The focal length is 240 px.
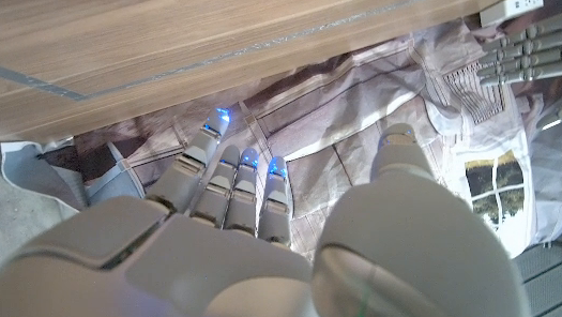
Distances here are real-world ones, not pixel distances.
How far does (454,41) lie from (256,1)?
79.9cm

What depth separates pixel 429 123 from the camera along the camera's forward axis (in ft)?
2.642

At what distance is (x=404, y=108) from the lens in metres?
0.783

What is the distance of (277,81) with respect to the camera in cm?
68.0

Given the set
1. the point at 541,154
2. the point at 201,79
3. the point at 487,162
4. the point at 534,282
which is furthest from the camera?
the point at 534,282

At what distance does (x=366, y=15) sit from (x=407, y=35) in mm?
401

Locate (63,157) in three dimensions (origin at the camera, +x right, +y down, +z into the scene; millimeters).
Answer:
(-558, -1, 571)

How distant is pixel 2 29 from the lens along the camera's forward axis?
176mm

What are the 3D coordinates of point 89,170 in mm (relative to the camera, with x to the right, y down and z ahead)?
(-488, 30, 570)

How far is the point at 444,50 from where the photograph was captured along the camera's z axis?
817 millimetres

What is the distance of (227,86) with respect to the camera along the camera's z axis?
62.2 cm

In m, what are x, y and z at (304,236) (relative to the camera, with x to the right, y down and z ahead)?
(0.067, 0.216, 0.708)

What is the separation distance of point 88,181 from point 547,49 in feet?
3.043

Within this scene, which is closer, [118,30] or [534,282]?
[118,30]

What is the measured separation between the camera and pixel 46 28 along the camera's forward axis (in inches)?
7.59

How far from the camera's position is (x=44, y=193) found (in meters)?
0.461

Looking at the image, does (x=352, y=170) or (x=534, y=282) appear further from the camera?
(x=534, y=282)

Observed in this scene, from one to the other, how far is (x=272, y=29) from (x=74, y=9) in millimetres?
247

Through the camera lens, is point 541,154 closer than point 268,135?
No

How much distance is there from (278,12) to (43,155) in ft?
2.133

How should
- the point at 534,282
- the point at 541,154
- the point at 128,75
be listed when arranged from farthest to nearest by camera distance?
1. the point at 534,282
2. the point at 541,154
3. the point at 128,75

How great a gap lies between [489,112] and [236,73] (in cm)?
81.1

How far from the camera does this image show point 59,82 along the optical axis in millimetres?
288
